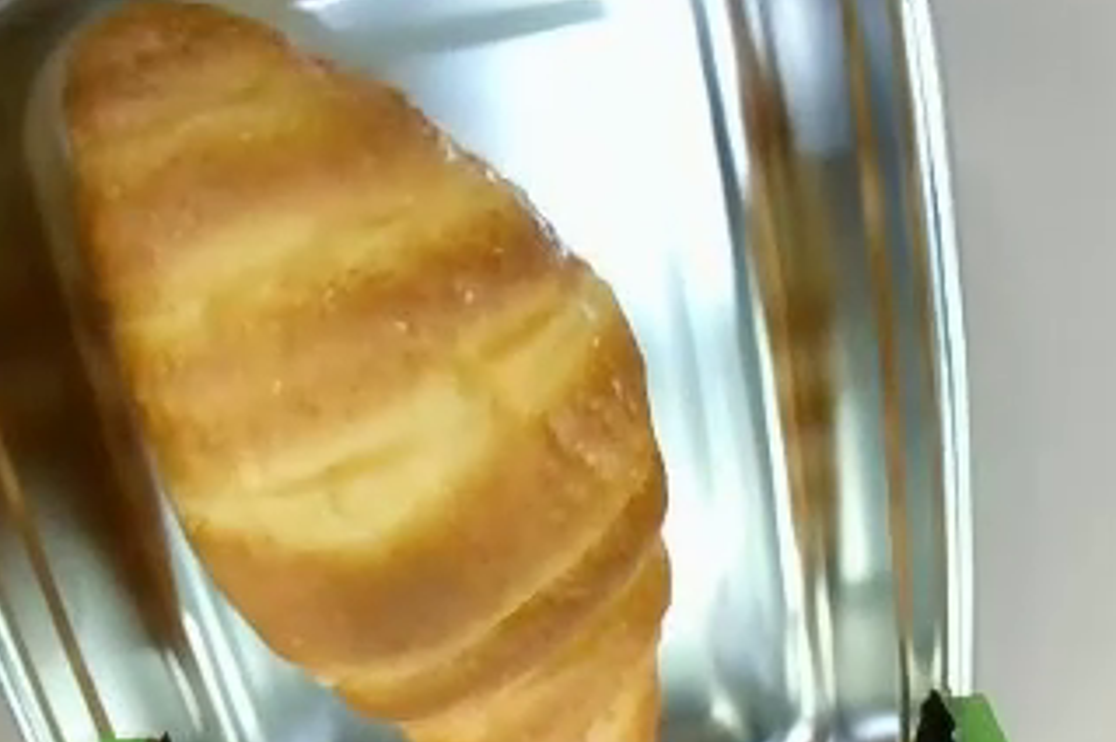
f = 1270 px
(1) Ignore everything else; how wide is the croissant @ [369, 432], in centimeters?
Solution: 6.4 centimeters.
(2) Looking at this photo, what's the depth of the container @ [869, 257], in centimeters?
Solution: 16.2 centimeters.
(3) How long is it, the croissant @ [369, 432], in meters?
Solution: 0.122 meters.
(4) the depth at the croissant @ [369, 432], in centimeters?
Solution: 15.7 centimeters.
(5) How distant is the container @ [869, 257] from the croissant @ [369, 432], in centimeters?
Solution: 7.0 centimeters.
